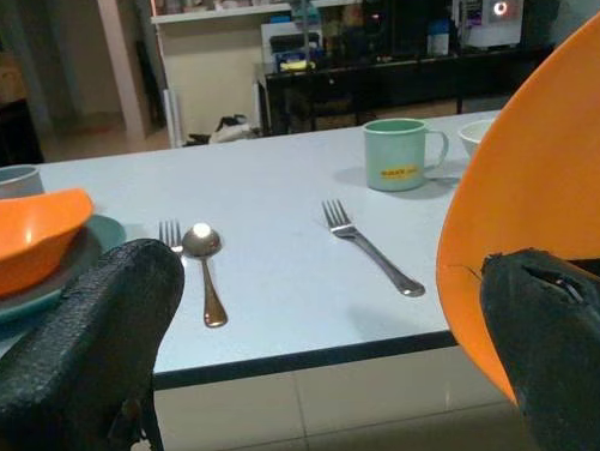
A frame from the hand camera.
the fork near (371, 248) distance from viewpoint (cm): 48.5
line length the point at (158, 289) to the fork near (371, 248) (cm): 40.9
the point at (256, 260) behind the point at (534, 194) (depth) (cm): 26.9
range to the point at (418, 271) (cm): 44.5
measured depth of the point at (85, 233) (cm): 53.2
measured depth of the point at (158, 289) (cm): 8.7
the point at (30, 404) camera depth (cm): 5.5
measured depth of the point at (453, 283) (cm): 24.1
